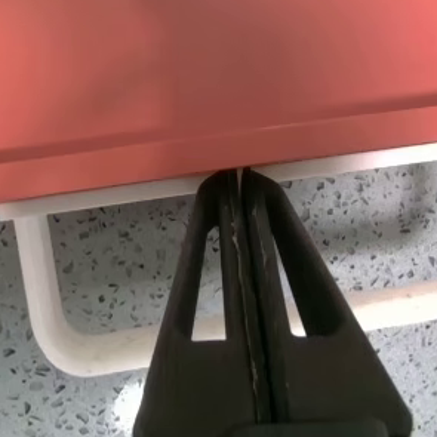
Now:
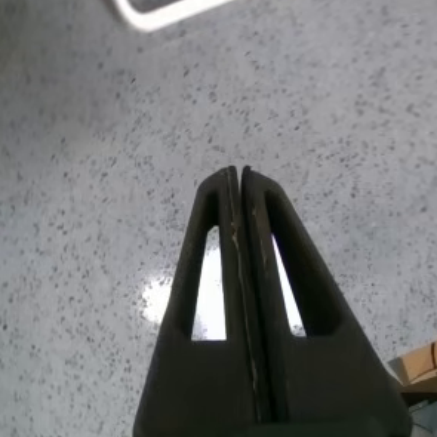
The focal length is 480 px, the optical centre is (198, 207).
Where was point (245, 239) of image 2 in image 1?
on the gripper
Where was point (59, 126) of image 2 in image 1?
out of view
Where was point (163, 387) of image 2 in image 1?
on the gripper
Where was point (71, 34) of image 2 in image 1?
out of view
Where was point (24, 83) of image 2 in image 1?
out of view
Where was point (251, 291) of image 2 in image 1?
on the gripper
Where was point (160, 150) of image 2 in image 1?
out of view
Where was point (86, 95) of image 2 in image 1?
out of view
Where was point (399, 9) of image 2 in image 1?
out of view
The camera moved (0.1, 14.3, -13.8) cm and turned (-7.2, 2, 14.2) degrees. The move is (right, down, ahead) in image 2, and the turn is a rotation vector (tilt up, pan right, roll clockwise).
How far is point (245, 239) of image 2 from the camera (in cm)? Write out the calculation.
Match in image 1: it moves with the camera, so can't triangulate
Estimated depth ≈ 9.9 cm
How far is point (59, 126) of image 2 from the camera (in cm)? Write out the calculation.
Match in image 1: out of view, so can't triangulate
Estimated depth ≈ 32.1 cm
